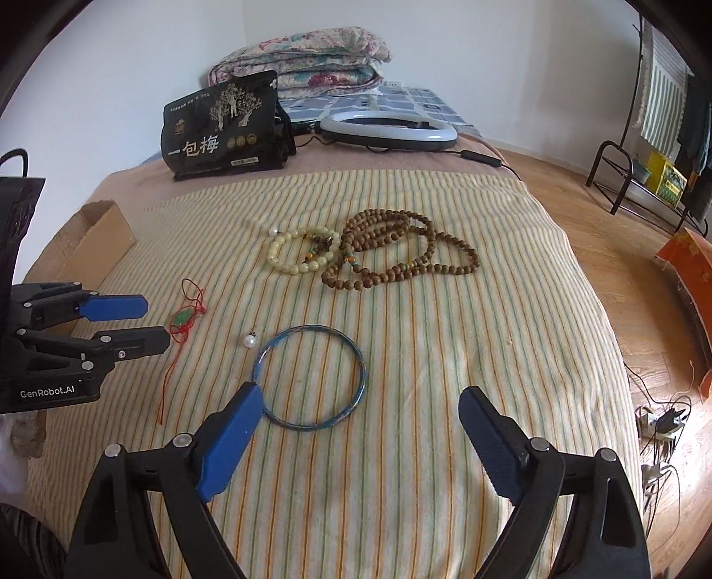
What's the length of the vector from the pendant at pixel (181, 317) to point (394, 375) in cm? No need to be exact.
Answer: 17 cm.
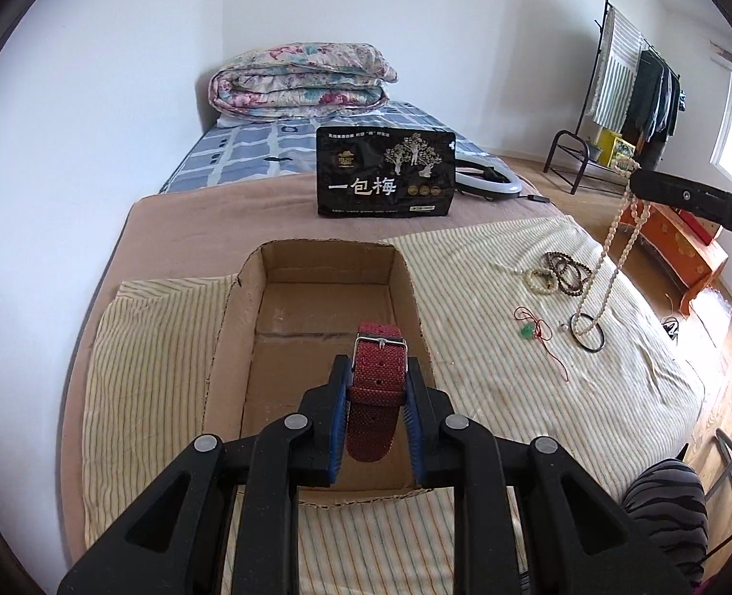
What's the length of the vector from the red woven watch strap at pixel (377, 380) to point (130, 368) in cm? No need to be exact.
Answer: 31 cm.
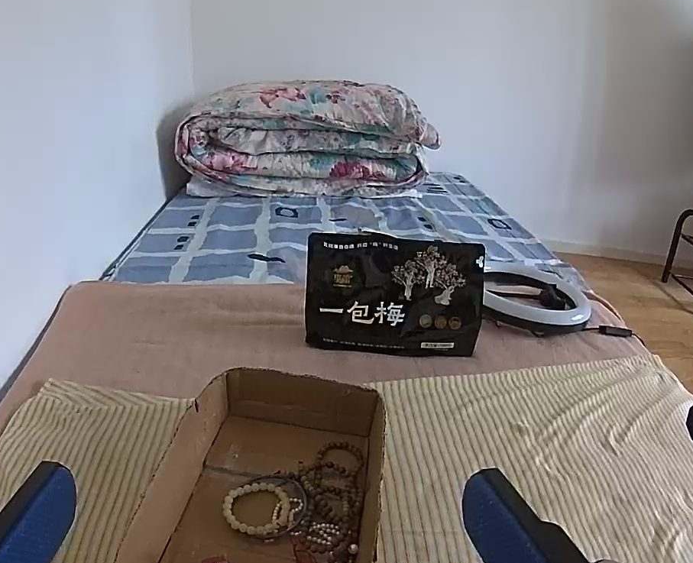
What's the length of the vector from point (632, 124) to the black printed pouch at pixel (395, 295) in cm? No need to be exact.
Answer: 189 cm.
